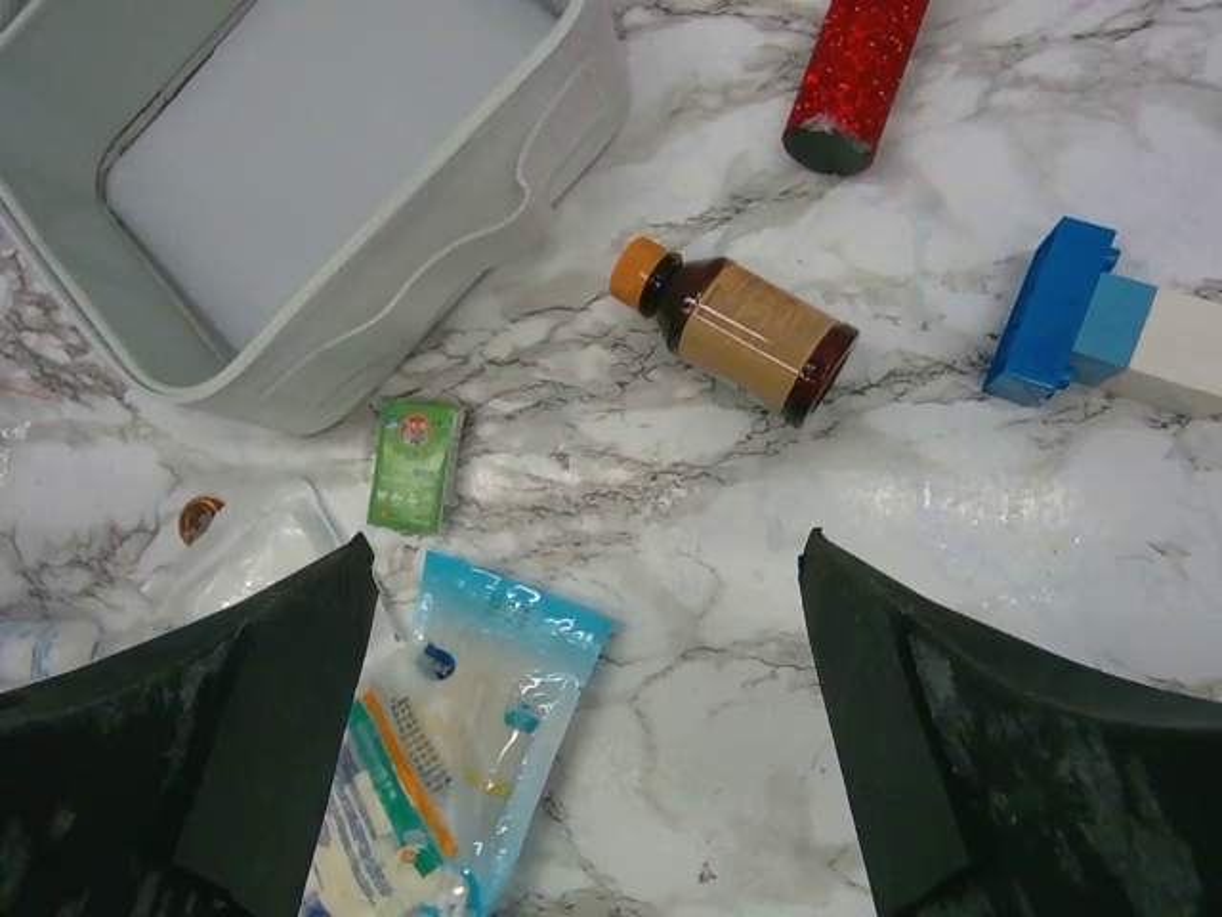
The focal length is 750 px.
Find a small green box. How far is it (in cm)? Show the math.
Position in the image: (417, 440)
Edges: (406, 531), (424, 404)
Size in the image = sqrt((424 - 406)**2 + (531 - 404)**2) = 128 px
True size ~ 5.8 cm
Distance from the camera = focal length * true size / size in the image = 750 * 5.8 / 128 = 34.0 cm
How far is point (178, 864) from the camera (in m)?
0.082
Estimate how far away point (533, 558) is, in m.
0.338
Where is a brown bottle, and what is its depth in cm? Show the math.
Position in the image: (736, 325)
Edges: (619, 263), (833, 381)
Size in the image = sqrt((833 - 619)**2 + (381 - 263)**2) = 244 px
True size ~ 9.9 cm
Distance from the camera = focal length * true size / size in the image = 750 * 9.9 / 244 = 30.4 cm
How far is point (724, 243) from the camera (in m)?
0.335
